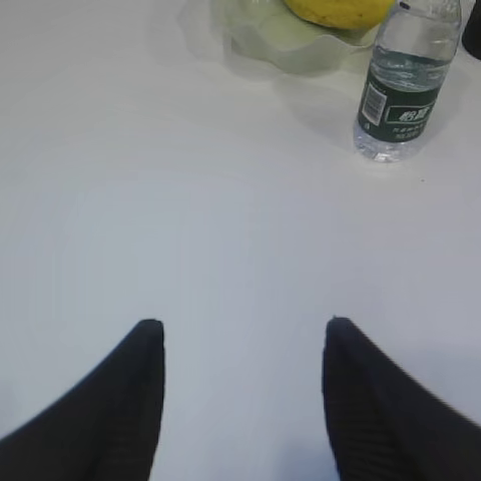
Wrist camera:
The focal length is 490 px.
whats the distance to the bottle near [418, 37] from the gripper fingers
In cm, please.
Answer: 31.3 cm
